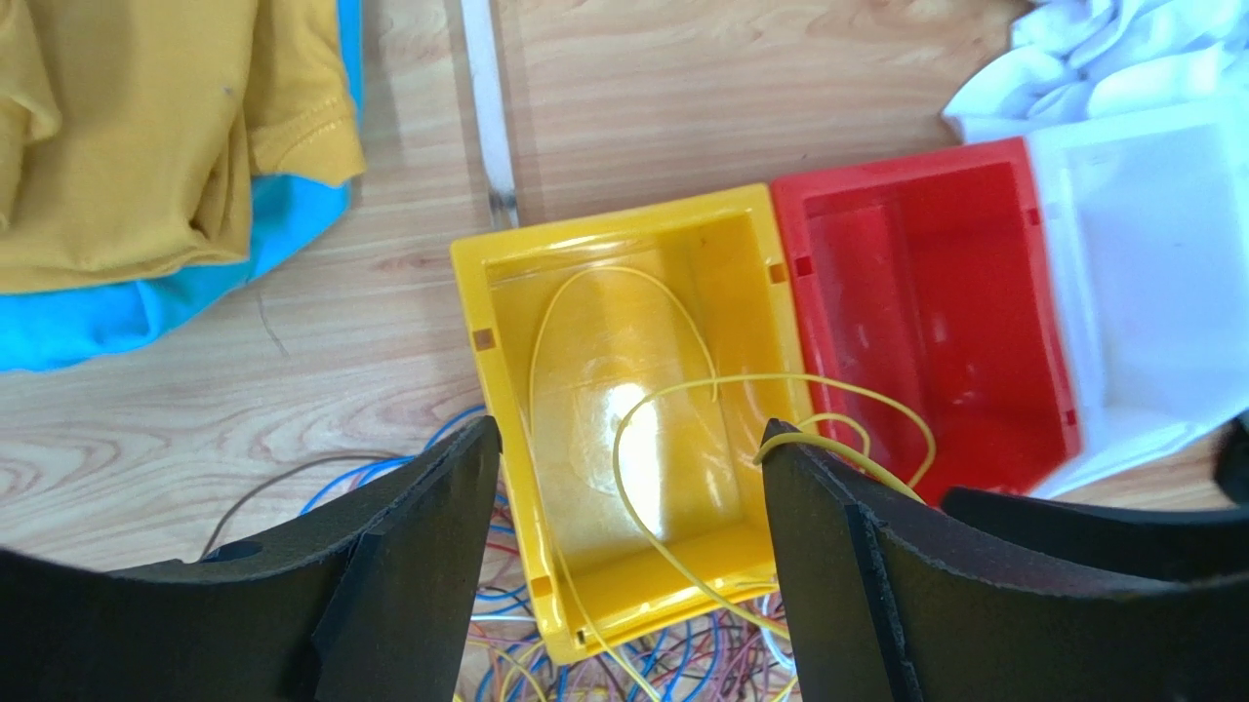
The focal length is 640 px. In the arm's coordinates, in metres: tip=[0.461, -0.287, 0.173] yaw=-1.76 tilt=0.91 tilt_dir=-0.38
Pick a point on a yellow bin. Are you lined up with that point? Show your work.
Yellow bin: pixel (644, 291)
Spot straight below the gripper: (556, 399)
Error right in the picture: about 0.042 m
Error up in the picture: about 0.052 m
Picture right, in the arm's axes = (cos(yaw), sin(yaw)) = (cos(-1.76), sin(-1.76)) = (-0.188, -0.982)
Picture up, in the arm's axes = (-sin(yaw), cos(yaw)) = (0.982, -0.188)
Move = error right * picture right + error up * picture up = 0.042 * (-0.188, -0.982) + 0.052 * (0.982, -0.188) = (0.043, -0.051) m
New position = tip + move = (0.461, -0.287) + (0.043, -0.051) = (0.504, -0.338) m
Length of the move = sqrt(0.043^2 + (-0.051)^2) = 0.067 m
Lined up (within 0.02 m)? 0.067 >= 0.02, so no
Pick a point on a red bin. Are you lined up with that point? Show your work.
Red bin: pixel (912, 235)
Spot straight below the gripper: (556, 399)
Error right in the picture: about 0.186 m
Error up in the picture: about 0.086 m
Picture right, in the arm's axes = (cos(yaw), sin(yaw)) = (cos(-1.76), sin(-1.76)) = (-0.188, -0.982)
Picture up, in the arm's axes = (-sin(yaw), cos(yaw)) = (0.982, -0.188)
Move = error right * picture right + error up * picture up = 0.186 * (-0.188, -0.982) + 0.086 * (0.982, -0.188) = (0.049, -0.199) m
New position = tip + move = (0.461, -0.287) + (0.049, -0.199) = (0.510, -0.486) m
Length of the move = sqrt(0.049^2 + (-0.199)^2) = 0.205 m
Lined up (within 0.02 m)? 0.205 >= 0.02, so no
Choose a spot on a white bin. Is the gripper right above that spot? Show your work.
White bin: pixel (1143, 183)
Spot straight below the gripper: (556, 399)
Error right in the picture: about 0.305 m
Error up in the picture: about 0.113 m
Picture right, in the arm's axes = (cos(yaw), sin(yaw)) = (cos(-1.76), sin(-1.76)) = (-0.188, -0.982)
Picture up, in the arm's axes = (-sin(yaw), cos(yaw)) = (0.982, -0.188)
Move = error right * picture right + error up * picture up = 0.305 * (-0.188, -0.982) + 0.113 * (0.982, -0.188) = (0.054, -0.321) m
New position = tip + move = (0.461, -0.287) + (0.054, -0.321) = (0.515, -0.608) m
Length of the move = sqrt(0.054^2 + (-0.321)^2) = 0.326 m
Lined up (within 0.02 m)? 0.326 >= 0.02, so no
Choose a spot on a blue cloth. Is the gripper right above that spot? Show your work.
Blue cloth: pixel (66, 325)
Spot straight below the gripper: (556, 399)
Error right in the picture: about -0.167 m
Error up in the picture: about 0.028 m
Picture right, in the arm's axes = (cos(yaw), sin(yaw)) = (cos(-1.76), sin(-1.76)) = (-0.188, -0.982)
Picture up, in the arm's axes = (-sin(yaw), cos(yaw)) = (0.982, -0.188)
Move = error right * picture right + error up * picture up = -0.167 * (-0.188, -0.982) + 0.028 * (0.982, -0.188) = (0.059, 0.159) m
New position = tip + move = (0.461, -0.287) + (0.059, 0.159) = (0.520, -0.128) m
Length of the move = sqrt(0.059^2 + 0.159^2) = 0.170 m
Lined up (within 0.02 m)? 0.170 >= 0.02, so no
